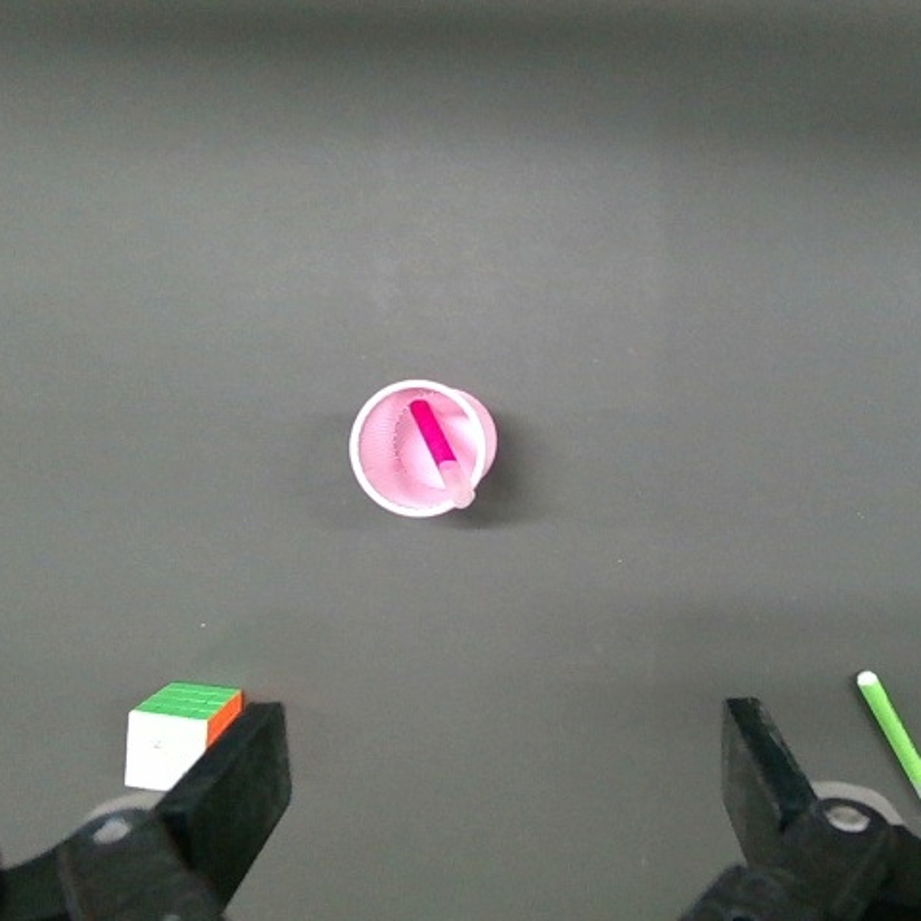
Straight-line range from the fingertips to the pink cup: 16 in.
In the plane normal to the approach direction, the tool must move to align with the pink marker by 2 in left and 1 in up.
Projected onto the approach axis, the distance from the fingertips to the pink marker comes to 13 in.
